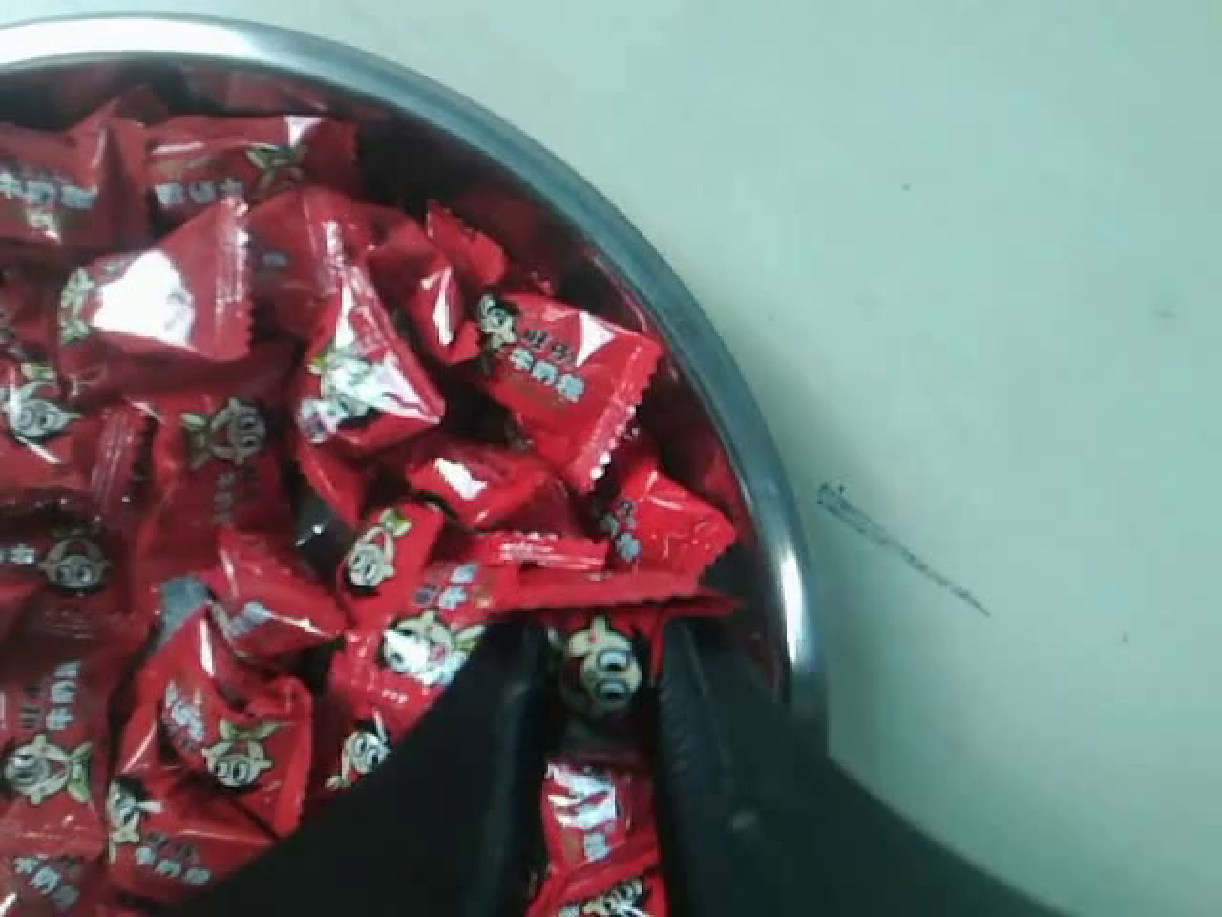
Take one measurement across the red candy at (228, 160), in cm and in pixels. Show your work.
Real size ≈ 3.5 cm
Edges: (150, 174), (354, 139)
Size in pixels = √((354 − 150)² + (174 − 139)²) = 207 px
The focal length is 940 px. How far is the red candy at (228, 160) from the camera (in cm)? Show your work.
Distance from the camera = focal length × real size / size in pixels = 940 × 3.5 / 207 = 15.9 cm
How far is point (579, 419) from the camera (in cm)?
16.8
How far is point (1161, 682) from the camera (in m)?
0.19
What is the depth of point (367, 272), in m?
0.16
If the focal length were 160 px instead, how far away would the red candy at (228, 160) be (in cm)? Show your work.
Distance from the camera = focal length × real size / size in pixels = 160 × 3.5 / 207 = 2.7 cm
